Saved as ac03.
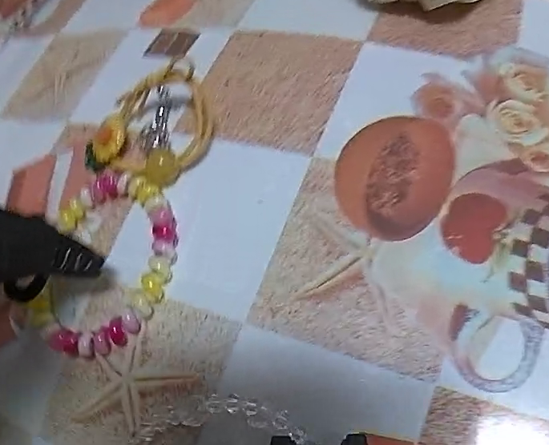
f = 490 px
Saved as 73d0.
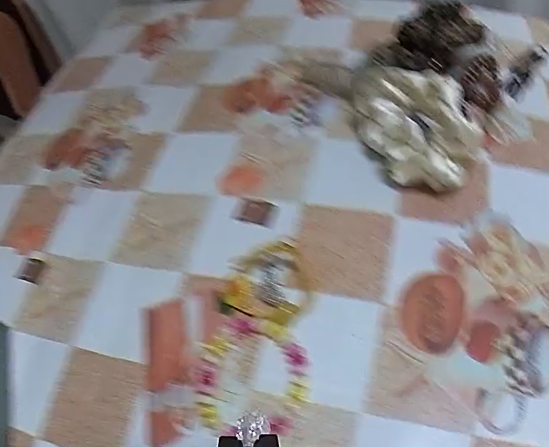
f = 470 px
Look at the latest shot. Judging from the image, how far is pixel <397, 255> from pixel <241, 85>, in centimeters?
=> 22.4 cm
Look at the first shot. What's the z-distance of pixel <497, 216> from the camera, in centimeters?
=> 15.6 cm from the camera.
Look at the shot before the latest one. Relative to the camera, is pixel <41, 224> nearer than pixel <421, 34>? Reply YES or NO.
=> YES.
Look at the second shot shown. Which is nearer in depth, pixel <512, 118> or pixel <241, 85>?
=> Pixel <512, 118> is closest.
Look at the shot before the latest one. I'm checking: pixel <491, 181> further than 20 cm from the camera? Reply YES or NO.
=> NO.
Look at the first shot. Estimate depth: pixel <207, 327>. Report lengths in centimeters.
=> It's roughly 16.1 cm from the lens.
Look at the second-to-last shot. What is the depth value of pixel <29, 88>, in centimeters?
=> Around 25.6 cm.
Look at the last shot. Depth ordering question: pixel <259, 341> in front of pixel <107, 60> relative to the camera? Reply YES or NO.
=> YES.
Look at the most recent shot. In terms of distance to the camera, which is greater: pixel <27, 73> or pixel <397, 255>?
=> Probably pixel <27, 73>.
